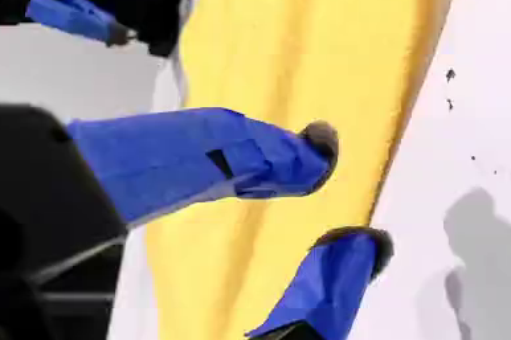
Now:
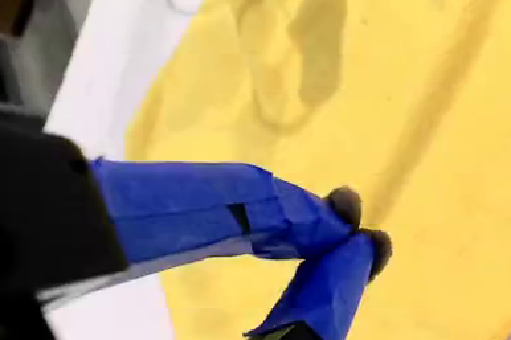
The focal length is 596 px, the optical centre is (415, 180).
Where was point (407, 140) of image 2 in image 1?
[272, 109]
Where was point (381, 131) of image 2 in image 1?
[259, 114]
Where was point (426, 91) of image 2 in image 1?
[280, 54]
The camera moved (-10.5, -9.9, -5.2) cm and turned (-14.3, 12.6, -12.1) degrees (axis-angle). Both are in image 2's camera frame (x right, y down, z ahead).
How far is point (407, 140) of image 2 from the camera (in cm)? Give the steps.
In image 1: (272, 109)
Lens distortion: small
Without the rotation = (272, 109) rotated by (14.3, -12.6, 12.1) degrees = (146, -112)
Shift in x = 146 - 407 = -261 px
Pixels from centre = 146 - 415 = -269 px
Depth = (focal length * move right - pixels from centre * move ahead) / shift = (596 * (-10.5) - (-269) * (-5.2)) / (-261) = (-6258 - 1398.8) / (-261) = -7656.8 / (-261) = 29.3 cm
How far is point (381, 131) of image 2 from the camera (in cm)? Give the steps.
In image 1: (259, 114)
Lens distortion: small
Without the rotation = (259, 114) rotated by (14.3, -12.6, 12.1) degrees = (129, -110)
Shift in x = 129 - 381 = -252 px
Pixels from centre = 129 - 415 = -286 px
Depth = (focal length * move right - pixels from centre * move ahead) / shift = (596 * (-10.5) - (-286) * (-5.2)) / (-252) = (-6258 - 1487.2) / (-252) = -7745.2 / (-252) = 30.7 cm
